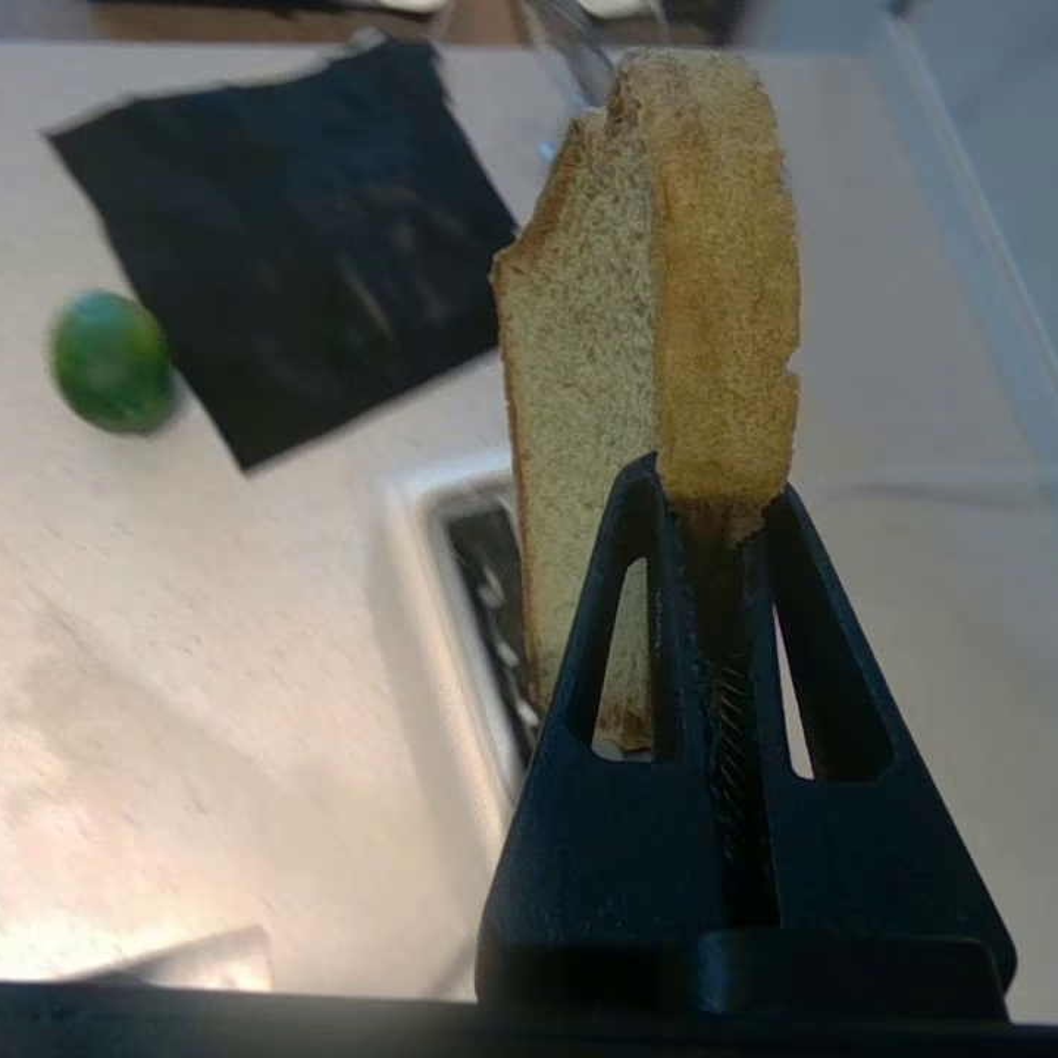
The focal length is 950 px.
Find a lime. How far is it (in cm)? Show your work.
Location: (110, 365)
Opposite edges: (100, 291), (120, 430)
Size in pixels = sqrt((120 - 100)**2 + (430 - 291)**2) = 140 px
True size ~ 7.7 cm
Depth = focal length * true size / size in pixels = 950 * 7.7 / 140 = 52.2 cm
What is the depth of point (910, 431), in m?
0.659
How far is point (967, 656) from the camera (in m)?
0.602
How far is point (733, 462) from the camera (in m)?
0.107
